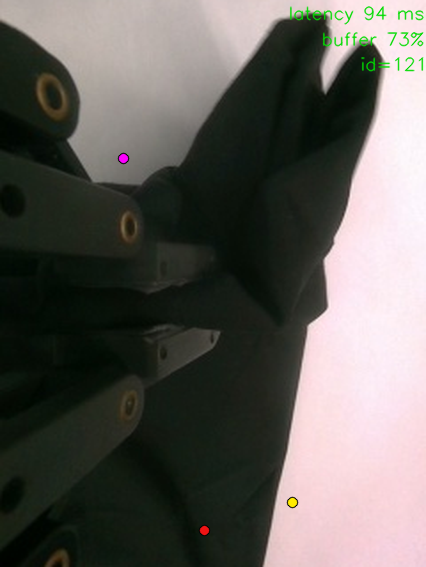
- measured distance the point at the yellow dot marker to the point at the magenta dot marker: 10 in.
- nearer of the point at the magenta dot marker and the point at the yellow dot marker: The point at the magenta dot marker.
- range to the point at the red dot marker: 10 in.
